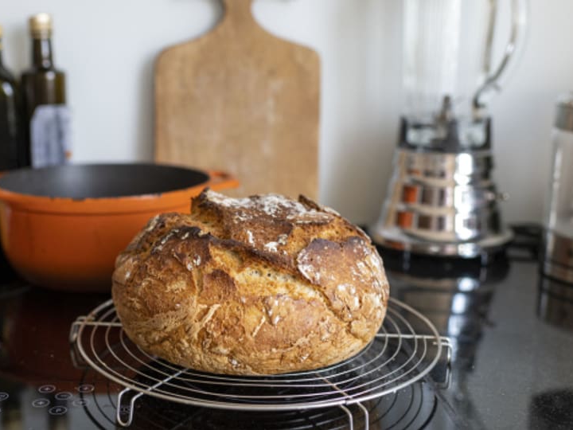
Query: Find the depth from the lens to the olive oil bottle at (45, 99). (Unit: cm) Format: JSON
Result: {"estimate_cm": 135.4}
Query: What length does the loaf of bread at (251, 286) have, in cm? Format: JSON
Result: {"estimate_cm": 24.6}
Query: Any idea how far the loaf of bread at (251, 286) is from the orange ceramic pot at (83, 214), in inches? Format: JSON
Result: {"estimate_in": 10.7}
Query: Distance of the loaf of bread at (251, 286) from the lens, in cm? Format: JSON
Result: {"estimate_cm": 96.9}
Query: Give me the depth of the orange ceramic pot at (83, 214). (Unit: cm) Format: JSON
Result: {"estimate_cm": 116.8}
